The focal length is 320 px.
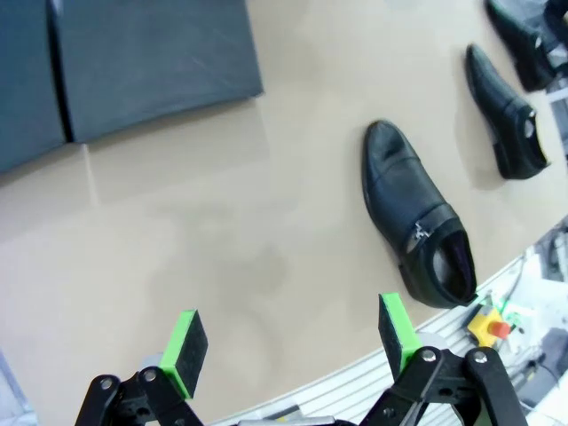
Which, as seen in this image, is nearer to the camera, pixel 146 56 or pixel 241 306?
pixel 146 56

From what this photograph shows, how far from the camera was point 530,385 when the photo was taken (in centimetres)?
68.1

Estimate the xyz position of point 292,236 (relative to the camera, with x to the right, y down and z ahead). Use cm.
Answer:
(0.8, 2.2, 40.2)

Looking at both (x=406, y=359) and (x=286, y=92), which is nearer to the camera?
(x=406, y=359)

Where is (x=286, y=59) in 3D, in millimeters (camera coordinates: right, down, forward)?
(0, -220, 407)

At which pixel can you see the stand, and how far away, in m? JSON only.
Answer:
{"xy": [134, 63], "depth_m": 0.286}

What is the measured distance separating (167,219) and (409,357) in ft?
1.074

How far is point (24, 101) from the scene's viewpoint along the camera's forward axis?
249mm

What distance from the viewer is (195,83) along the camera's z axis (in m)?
0.312

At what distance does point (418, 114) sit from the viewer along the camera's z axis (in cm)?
46.2

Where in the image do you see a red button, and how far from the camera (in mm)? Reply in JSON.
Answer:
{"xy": [503, 330], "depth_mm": 561}

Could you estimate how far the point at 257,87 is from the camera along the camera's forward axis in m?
0.332

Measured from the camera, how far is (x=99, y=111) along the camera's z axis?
0.285m

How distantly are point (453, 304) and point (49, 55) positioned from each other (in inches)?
22.13

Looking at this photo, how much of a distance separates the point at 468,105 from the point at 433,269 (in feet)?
1.095

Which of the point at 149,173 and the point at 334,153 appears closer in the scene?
the point at 149,173

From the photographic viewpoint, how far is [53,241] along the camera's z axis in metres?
0.323

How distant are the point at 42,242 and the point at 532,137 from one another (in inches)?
29.90

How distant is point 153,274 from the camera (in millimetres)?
357
